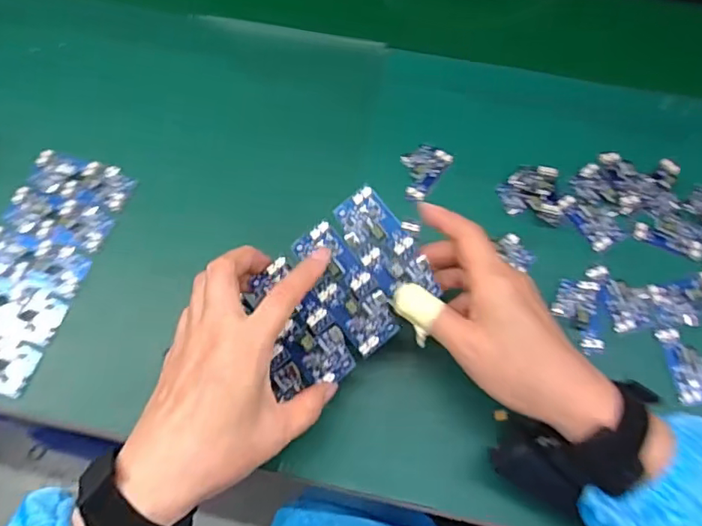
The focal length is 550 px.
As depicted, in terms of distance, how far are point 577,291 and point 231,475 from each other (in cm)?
28.6

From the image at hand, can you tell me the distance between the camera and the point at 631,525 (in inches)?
12.05

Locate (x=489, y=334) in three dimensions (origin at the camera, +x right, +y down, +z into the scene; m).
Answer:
(0.081, 0.040, 0.321)

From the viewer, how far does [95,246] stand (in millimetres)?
474

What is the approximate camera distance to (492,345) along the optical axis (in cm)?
32.0

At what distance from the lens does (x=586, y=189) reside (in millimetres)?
463

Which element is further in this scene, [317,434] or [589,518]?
[317,434]

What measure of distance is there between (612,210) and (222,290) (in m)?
0.327

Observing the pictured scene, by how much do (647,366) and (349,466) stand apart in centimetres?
23.4

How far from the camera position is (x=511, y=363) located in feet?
1.031

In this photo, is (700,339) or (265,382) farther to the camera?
(700,339)

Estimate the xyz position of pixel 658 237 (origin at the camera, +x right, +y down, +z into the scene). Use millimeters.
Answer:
(259, -22, 444)

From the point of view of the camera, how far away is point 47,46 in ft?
1.872

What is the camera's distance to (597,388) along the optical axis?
30.8cm

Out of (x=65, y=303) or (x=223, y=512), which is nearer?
(x=65, y=303)

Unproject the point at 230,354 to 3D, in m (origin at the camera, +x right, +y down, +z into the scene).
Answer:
(-0.066, 0.050, 0.327)

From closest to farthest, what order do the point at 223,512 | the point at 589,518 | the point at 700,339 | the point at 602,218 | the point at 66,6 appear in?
the point at 589,518 < the point at 700,339 < the point at 602,218 < the point at 66,6 < the point at 223,512

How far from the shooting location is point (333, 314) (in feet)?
1.281

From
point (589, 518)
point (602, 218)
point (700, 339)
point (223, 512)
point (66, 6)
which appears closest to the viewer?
point (589, 518)

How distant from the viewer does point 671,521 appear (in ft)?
0.961

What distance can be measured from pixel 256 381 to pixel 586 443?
19.0 centimetres

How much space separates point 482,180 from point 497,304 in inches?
7.26

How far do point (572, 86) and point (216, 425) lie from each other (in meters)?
0.461
